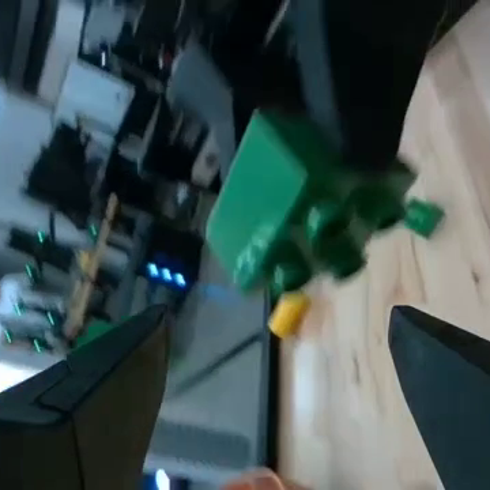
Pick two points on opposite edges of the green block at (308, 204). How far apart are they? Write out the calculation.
Physical size ~ 3.3 cm
Edges: (270, 287), (335, 148)
Size in pixels = sqrt((335 - 270)**2 + (287 - 148)**2) = 153 px
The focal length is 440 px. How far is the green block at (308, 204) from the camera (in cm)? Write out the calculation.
Depth = focal length * physical size / size in pixels = 440 * 3.3 / 153 = 9.5 cm
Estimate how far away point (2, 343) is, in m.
4.144
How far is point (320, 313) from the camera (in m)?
0.559
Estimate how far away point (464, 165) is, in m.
0.432
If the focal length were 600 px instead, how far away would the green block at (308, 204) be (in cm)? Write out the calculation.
Depth = focal length * physical size / size in pixels = 600 * 3.3 / 153 = 12.9 cm
